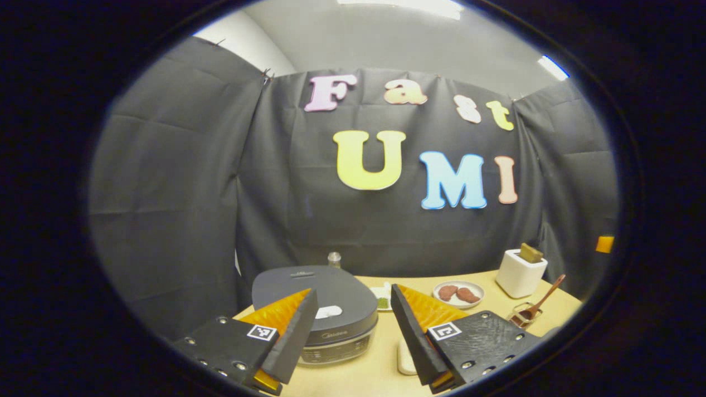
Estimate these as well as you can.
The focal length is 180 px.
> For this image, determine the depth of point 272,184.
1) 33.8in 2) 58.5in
1
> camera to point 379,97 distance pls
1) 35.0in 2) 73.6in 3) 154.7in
1
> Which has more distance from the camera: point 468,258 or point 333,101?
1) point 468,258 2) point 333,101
2
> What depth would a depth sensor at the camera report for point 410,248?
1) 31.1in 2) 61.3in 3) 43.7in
1
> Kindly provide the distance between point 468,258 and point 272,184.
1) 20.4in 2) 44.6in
2
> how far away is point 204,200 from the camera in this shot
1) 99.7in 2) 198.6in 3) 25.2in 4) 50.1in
3
